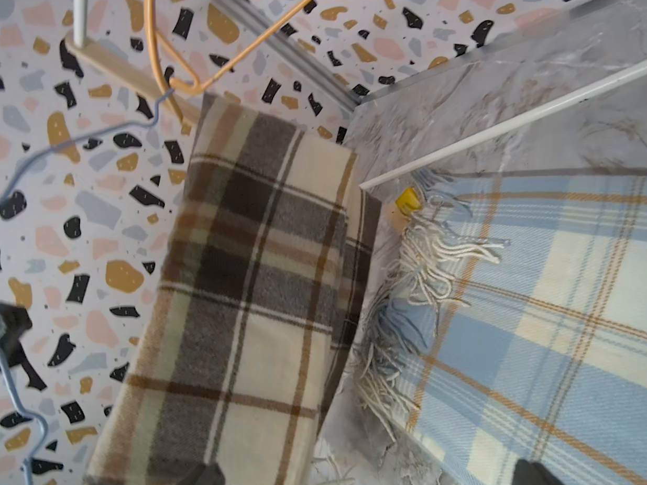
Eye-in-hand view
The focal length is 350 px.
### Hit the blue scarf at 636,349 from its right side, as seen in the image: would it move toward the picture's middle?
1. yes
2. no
1

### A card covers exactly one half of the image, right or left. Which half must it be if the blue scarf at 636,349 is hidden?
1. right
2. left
1

